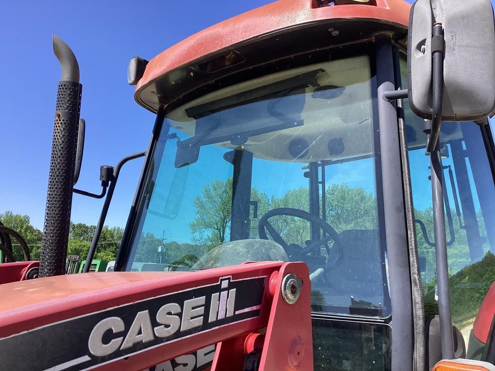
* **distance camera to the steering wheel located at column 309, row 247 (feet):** 8.4
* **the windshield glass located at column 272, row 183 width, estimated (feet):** 3.4
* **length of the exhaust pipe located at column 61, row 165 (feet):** 2.8
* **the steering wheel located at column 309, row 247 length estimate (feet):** 1.2
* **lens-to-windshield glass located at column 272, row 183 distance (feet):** 9.1
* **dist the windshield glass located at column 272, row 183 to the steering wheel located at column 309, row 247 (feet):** 1.2
